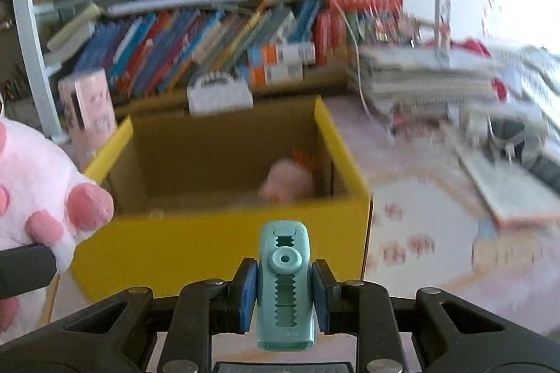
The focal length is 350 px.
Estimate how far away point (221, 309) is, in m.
0.089
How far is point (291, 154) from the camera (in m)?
0.428
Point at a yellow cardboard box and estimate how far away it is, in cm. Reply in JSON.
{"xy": [184, 179], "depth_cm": 43.4}
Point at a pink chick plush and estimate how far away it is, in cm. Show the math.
Pixel: (290, 183)
Edges: (268, 174), (313, 196)
Apparent span = √((313 − 268)² + (196 − 174)²) = 50 px
Real span ≈ 5.4 cm
Depth = focal length × real span ÷ apparent span = 350 × 5.4 ÷ 50 = 37.8 cm
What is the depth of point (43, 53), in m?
0.588
